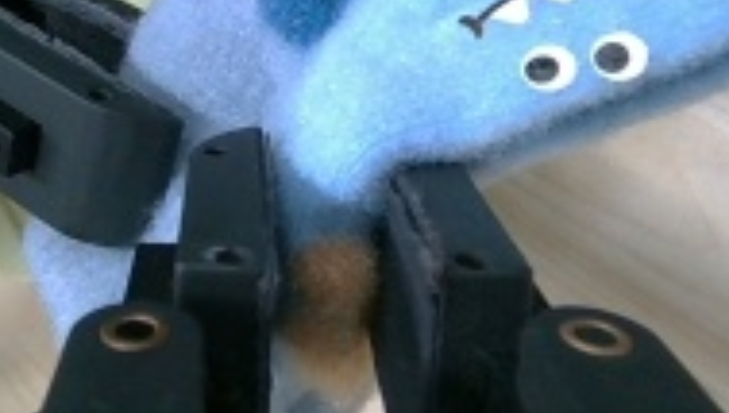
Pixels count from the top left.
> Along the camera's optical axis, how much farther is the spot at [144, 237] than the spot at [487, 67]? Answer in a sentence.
Depth-wise, the spot at [144, 237] exceeds the spot at [487, 67] by 3.4 cm.
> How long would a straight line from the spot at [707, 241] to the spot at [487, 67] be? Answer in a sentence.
The distance separating the spot at [707, 241] and the spot at [487, 67] is roughly 15.0 cm.
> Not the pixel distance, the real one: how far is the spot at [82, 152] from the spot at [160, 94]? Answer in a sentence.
distance from the spot at [82, 152] to the spot at [160, 94] is roughly 1.5 cm
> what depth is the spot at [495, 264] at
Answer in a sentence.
The spot at [495, 264] sits 7.5 cm from the camera.
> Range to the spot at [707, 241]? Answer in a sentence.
Relative to the camera, the spot at [707, 241] sits at a depth of 22.1 cm.
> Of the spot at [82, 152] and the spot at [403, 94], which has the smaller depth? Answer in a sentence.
Out of the spot at [82, 152] and the spot at [403, 94], closest to the camera is the spot at [403, 94].
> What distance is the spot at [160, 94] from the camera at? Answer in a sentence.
Along the camera's viewing axis, the spot at [160, 94] is 11.1 cm out.
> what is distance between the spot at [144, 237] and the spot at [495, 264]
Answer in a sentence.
The segment joining the spot at [144, 237] and the spot at [495, 264] has a length of 6.6 cm.
